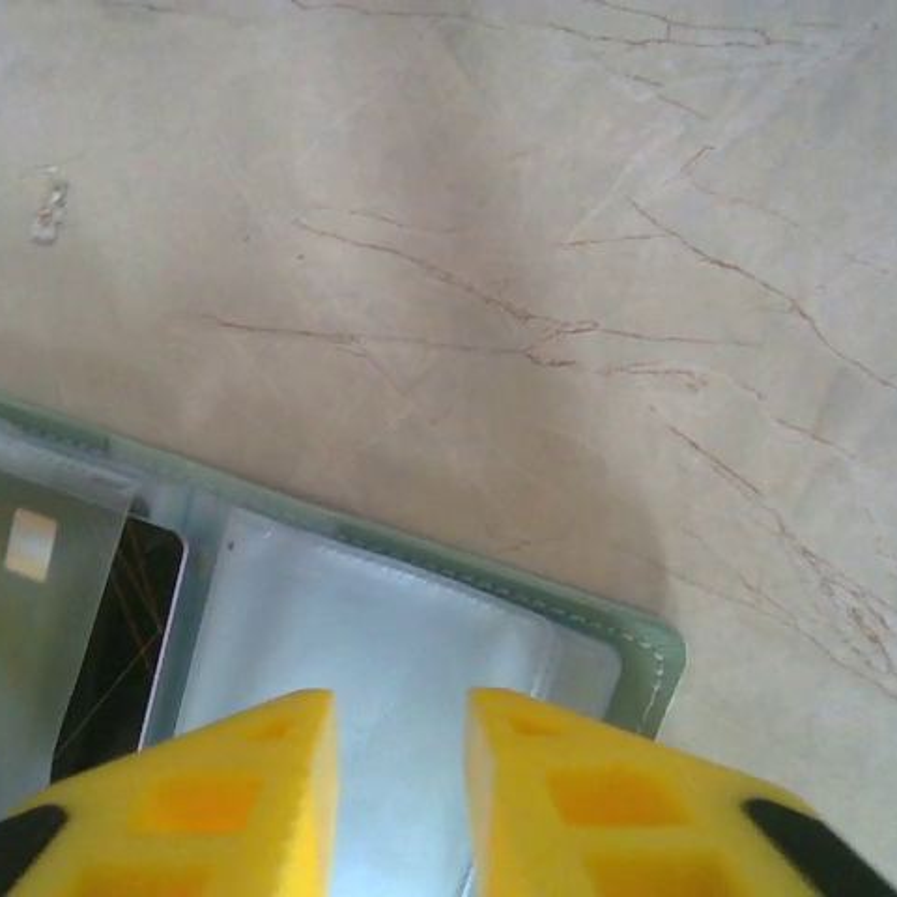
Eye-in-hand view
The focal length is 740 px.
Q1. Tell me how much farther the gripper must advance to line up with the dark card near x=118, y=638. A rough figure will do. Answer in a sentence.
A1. The fingertips would draw level with the dark card near x=118, y=638 after a forward move of 1 inch.

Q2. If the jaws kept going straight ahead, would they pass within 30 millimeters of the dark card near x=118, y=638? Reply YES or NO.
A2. NO.

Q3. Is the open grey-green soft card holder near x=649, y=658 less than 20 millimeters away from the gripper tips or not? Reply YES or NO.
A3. NO.

